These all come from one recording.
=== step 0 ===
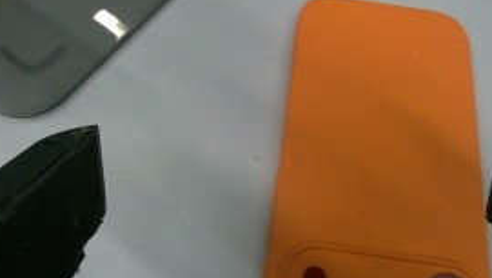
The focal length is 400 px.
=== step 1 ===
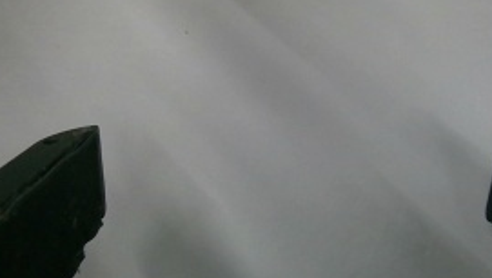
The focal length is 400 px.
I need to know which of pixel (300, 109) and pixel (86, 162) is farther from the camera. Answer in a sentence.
Between pixel (300, 109) and pixel (86, 162), the more distant from the lens is pixel (300, 109).

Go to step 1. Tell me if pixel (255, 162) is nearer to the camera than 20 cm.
yes

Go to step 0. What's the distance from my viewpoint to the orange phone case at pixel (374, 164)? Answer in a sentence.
The depth of the orange phone case at pixel (374, 164) is 14.7 cm.

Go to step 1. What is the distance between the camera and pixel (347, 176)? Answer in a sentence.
The depth at pixel (347, 176) is 11.6 cm.

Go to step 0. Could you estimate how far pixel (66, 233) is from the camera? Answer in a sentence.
Relative to the camera, pixel (66, 233) sits at a depth of 7.3 cm.

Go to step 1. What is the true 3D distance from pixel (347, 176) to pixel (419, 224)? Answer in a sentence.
The direct distance between pixel (347, 176) and pixel (419, 224) works out to 2.3 cm.

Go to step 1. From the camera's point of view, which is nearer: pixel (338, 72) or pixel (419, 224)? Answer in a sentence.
Between pixel (338, 72) and pixel (419, 224), the one that comes first in depth is pixel (419, 224).

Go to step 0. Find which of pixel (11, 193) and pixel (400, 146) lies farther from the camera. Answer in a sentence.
Of pixel (11, 193) and pixel (400, 146), the more distant from the viewpoint is pixel (400, 146).

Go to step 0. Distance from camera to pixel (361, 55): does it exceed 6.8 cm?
yes

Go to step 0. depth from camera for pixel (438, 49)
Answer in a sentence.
The depth of pixel (438, 49) is 16.3 cm.

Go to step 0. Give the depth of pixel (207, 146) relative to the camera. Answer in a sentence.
Seen from the camera, pixel (207, 146) lies at a depth of 15.6 cm.

